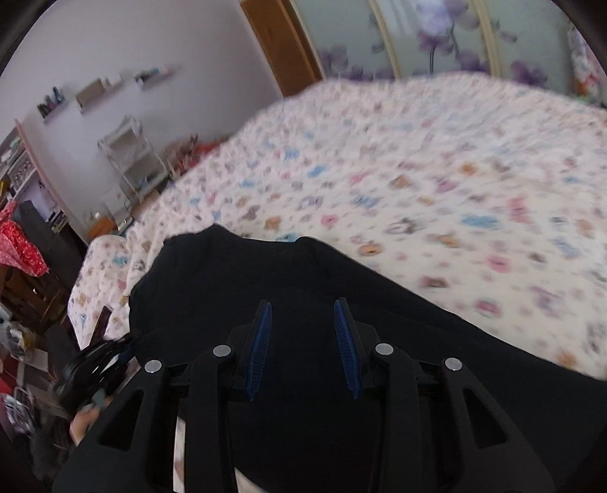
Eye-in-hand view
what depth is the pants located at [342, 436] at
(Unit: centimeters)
roughly 15.0cm

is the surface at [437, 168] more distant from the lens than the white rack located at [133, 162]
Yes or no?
no

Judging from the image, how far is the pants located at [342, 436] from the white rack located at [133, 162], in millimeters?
roughly 2157mm

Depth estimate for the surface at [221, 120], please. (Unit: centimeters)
roughly 228.5cm

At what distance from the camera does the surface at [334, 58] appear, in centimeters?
roughly 162.5cm

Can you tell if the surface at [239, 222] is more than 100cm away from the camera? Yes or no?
no

